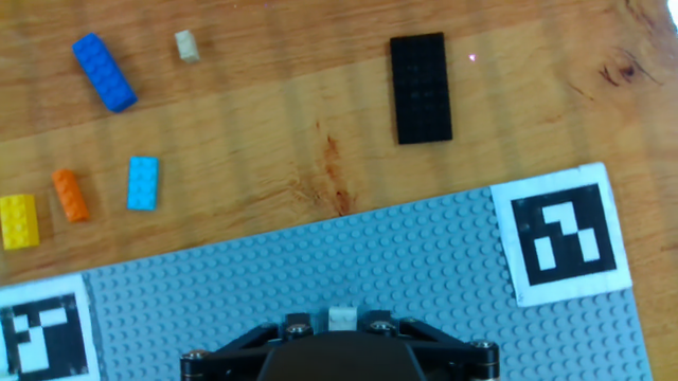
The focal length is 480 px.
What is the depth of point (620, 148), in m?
0.28
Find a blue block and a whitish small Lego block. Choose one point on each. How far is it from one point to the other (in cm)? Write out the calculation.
Blue block: pixel (97, 62), depth ≈ 29.1 cm
Whitish small Lego block: pixel (186, 46), depth ≈ 28.7 cm
Gap in the image plane ≈ 5.6 cm
Depth gap = 29.1 − 28.7 = 0.4 cm
Total distance = √(gap in the image plane² + depth gap²) = √(5.6² + 0.4²) = 5.6 cm
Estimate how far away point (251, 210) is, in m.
0.29
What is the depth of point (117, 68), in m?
0.29
